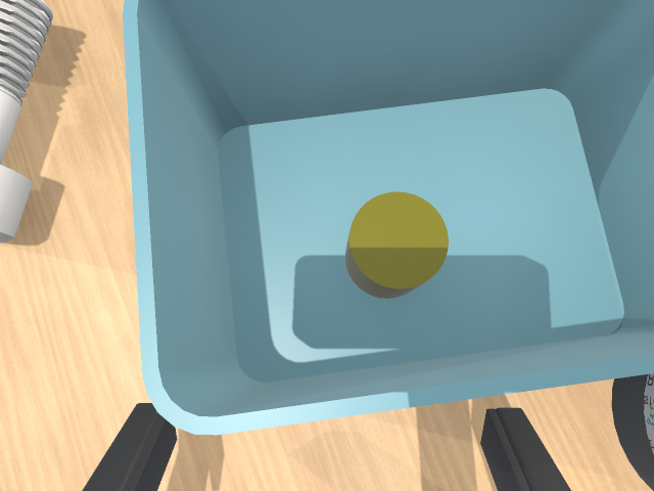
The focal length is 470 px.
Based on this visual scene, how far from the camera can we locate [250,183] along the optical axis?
6.05 inches

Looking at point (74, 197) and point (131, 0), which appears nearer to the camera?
point (131, 0)

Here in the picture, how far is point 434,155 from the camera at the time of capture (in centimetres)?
15.5

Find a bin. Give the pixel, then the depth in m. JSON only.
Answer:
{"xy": [354, 126], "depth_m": 0.158}

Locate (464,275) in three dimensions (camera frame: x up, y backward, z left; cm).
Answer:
(-0.9, -14.8, -4.3)

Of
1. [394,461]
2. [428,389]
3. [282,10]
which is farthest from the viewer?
[394,461]

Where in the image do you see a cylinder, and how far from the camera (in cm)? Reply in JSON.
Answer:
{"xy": [395, 244], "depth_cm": 12.2}

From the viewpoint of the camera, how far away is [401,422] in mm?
142

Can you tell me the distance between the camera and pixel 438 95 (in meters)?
0.155

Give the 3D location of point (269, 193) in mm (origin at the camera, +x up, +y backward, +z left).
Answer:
(17, -153, 19)

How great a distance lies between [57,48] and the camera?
16.7 centimetres

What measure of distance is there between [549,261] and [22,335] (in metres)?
0.165

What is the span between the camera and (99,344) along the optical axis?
0.480 feet

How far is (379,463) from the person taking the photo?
5.49 inches

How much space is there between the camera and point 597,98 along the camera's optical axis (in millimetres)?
145

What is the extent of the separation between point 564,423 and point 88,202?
0.164m

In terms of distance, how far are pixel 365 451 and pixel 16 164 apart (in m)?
0.146

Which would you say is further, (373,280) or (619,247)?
(619,247)
